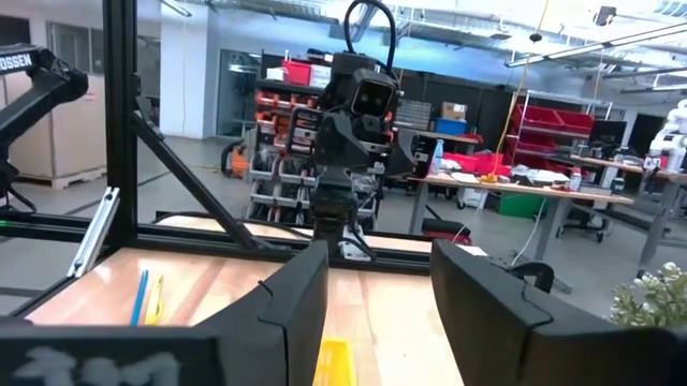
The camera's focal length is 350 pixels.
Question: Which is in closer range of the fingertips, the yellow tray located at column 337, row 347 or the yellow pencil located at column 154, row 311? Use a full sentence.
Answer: Comparing the yellow tray located at column 337, row 347 with the yellow pencil located at column 154, row 311, the fingertips are nearer to the yellow tray.

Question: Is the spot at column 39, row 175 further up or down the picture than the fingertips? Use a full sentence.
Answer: In the picture, the spot at column 39, row 175 appears further up.

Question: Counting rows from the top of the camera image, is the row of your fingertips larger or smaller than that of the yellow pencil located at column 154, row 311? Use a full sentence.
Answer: The row number is smaller for the fingertips.

